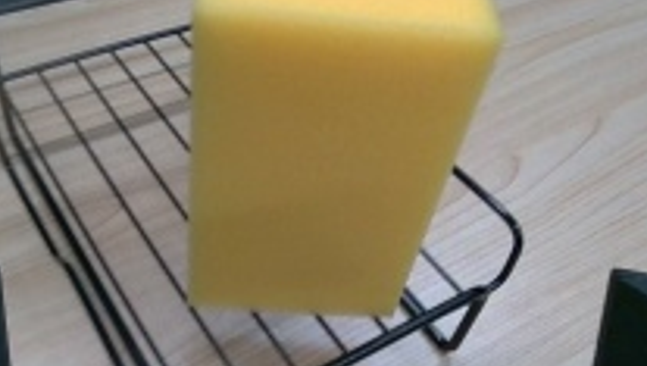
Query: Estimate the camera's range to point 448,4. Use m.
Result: 0.161 meters.
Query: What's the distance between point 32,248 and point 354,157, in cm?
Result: 15.9 centimeters.
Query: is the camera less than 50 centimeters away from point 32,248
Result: Yes.
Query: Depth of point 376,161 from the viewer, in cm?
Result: 17.9 centimeters.
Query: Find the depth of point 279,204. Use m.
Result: 0.188 meters.
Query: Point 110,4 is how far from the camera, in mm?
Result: 399 millimeters.
